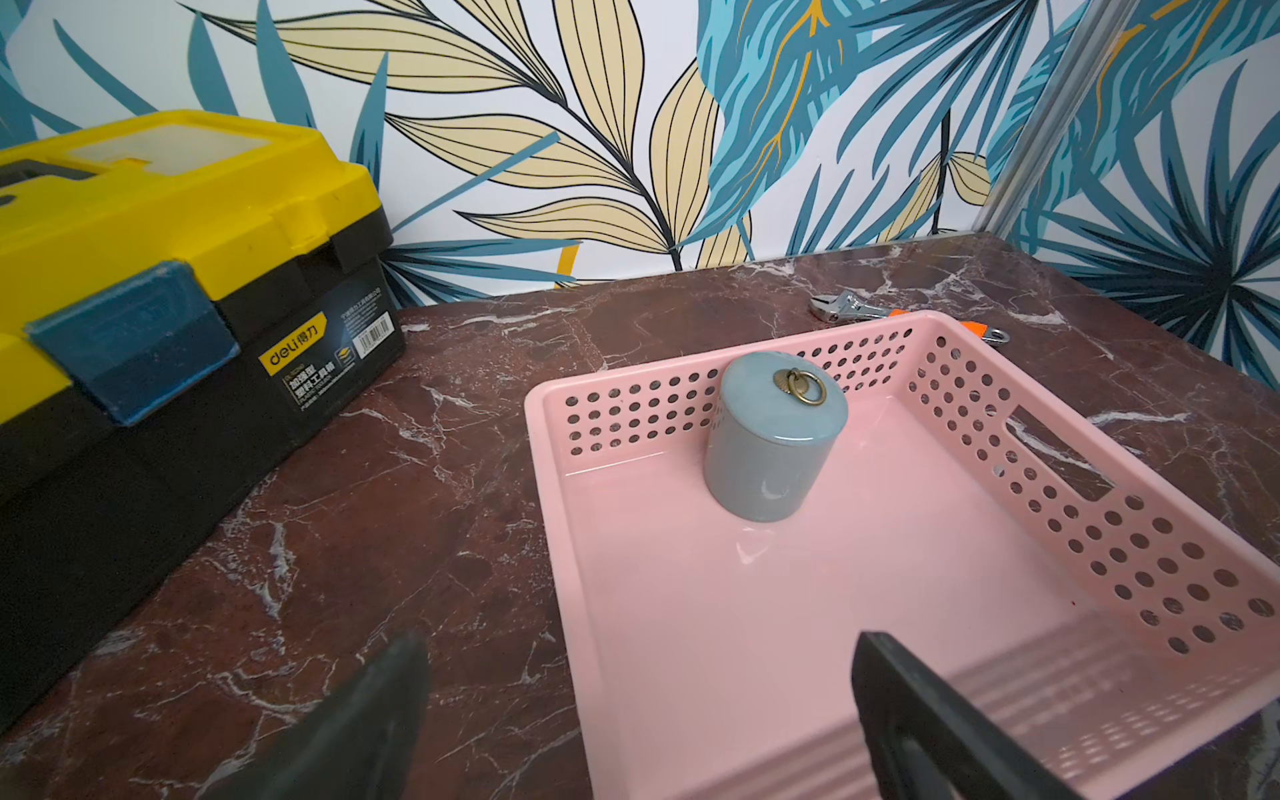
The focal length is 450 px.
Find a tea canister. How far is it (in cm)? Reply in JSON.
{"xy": [768, 451], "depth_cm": 26.9}
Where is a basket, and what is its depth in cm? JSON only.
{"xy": [1079, 525], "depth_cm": 28.8}
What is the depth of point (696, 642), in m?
0.262
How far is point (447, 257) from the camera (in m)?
0.497
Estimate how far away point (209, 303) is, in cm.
25.0
